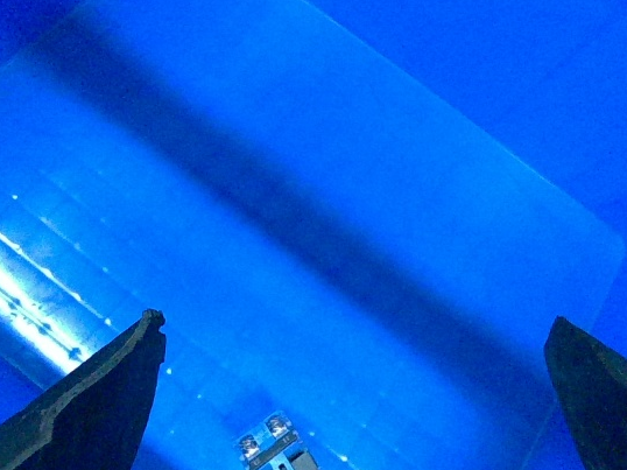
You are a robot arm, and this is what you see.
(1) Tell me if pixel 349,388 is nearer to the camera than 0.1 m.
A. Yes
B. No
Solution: B
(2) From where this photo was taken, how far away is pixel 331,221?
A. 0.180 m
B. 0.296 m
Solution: B
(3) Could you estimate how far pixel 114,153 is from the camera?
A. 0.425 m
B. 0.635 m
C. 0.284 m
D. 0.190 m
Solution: C
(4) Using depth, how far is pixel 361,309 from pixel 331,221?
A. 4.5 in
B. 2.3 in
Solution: B
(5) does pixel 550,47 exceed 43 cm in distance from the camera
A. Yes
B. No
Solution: B
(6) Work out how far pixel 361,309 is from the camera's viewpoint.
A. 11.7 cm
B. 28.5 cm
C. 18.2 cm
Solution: B
